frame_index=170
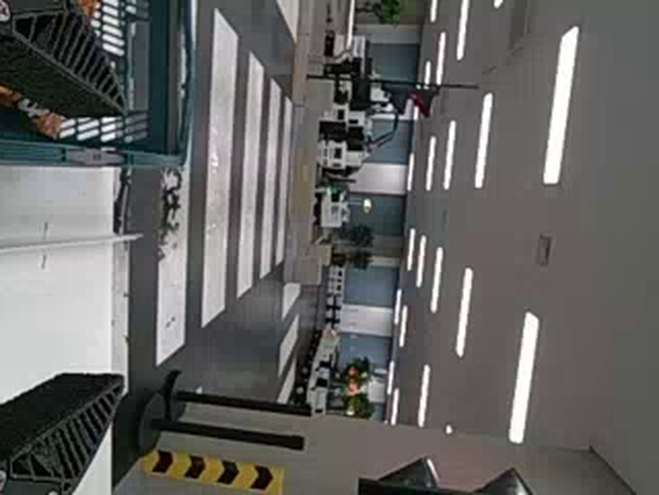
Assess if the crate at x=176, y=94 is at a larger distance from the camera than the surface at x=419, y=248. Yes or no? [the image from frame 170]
no
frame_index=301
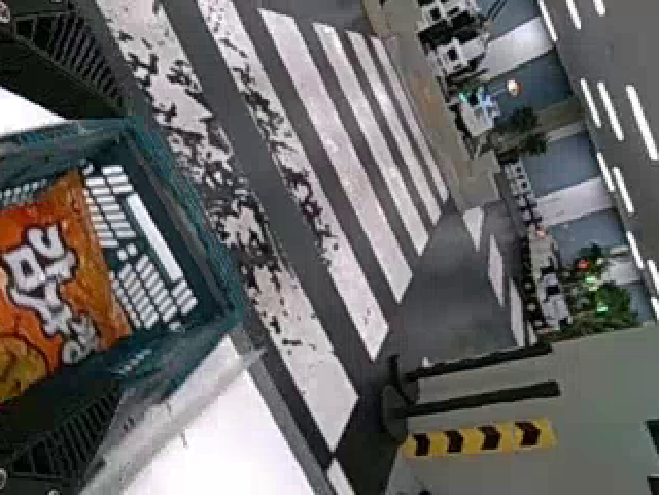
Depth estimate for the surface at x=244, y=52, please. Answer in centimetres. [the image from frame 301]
The estimated depth of the surface at x=244, y=52 from the camera is 252 cm.
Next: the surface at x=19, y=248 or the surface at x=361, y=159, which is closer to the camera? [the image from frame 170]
From the camera's viewpoint, the closer of the surface at x=19, y=248 and the surface at x=361, y=159 is the surface at x=19, y=248.
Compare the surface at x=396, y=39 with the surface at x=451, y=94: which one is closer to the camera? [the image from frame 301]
In the comparison between the surface at x=396, y=39 and the surface at x=451, y=94, the closer to the camera is the surface at x=396, y=39.
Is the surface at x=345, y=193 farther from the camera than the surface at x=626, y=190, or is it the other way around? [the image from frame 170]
Of the surface at x=345, y=193 and the surface at x=626, y=190, the one with the larger depth is the surface at x=345, y=193.
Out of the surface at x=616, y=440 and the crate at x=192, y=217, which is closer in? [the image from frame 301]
When the surface at x=616, y=440 and the crate at x=192, y=217 are compared by distance to the camera, the closer is the crate at x=192, y=217.
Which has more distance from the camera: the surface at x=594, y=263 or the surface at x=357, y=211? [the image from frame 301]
Comparing the surface at x=594, y=263 and the surface at x=357, y=211, the more distant object is the surface at x=594, y=263.
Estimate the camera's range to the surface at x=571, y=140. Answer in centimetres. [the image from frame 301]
From the lens, the surface at x=571, y=140 is about 1298 cm away.
